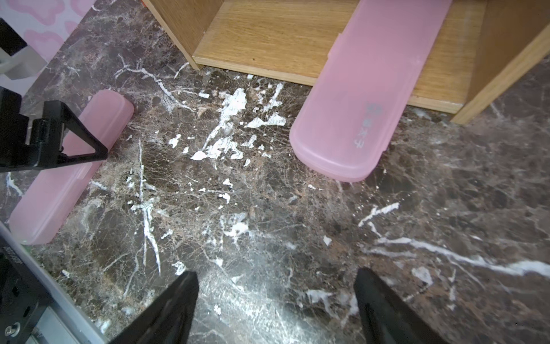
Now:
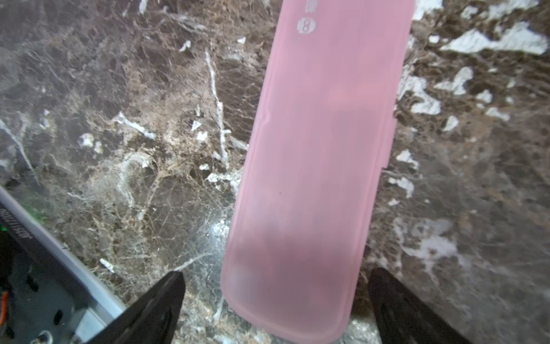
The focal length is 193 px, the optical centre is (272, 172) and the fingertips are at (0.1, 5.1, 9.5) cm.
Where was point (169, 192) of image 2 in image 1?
[109, 220]
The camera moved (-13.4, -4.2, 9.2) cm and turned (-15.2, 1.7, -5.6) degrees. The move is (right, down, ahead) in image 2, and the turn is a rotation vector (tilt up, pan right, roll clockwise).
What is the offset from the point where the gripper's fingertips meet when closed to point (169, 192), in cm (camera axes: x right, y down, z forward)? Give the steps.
In image 1: (109, 220)
Lens distortion: small
With the camera's turn undone = (109, 220) rotated by (15.2, -1.7, 5.6) degrees = (101, 152)
Shift in x = 101 - 169 = -68 px
Pixels from centre = 101 - 272 = -171 px
Depth = (focal length · move right - pixels from centre · move ahead) / shift = (193 · (-13.4) - (-171) · 9.2) / (-68) = (-2586.2 - (-1573.2)) / (-68) = -1013 / (-68) = 14.9 cm
Right of the camera = (x - centre x) · depth / focal length = (169 - 272) · 14.9 / 193 = -8.0 cm
Down from the camera = (y - centre y) · depth / focal length = (192 - 172) · 14.9 / 193 = 1.5 cm
From the fingertips = (right, down, depth) - fingertips = (-8.0, 1.5, 14.9) - (0.1, 5.1, 9.5) = (-8.1, -3.6, 5.4) cm
If I closed now, would that point be between the fingertips? no
